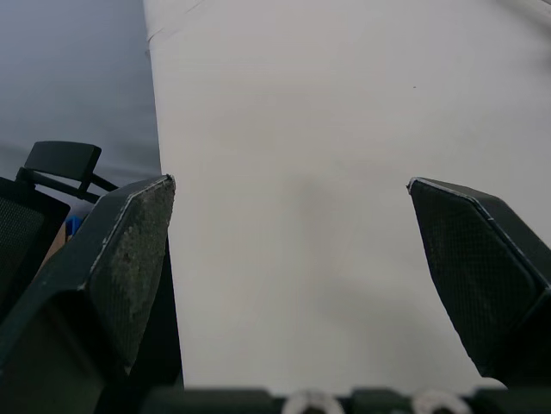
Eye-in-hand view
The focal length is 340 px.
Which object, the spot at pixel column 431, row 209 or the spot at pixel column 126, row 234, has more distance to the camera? the spot at pixel column 431, row 209
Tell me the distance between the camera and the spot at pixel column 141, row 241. about 7.2 cm
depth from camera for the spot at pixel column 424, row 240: about 9.2 cm
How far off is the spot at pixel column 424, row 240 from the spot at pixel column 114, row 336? about 7.7 cm
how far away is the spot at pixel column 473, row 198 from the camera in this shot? about 7.2 cm
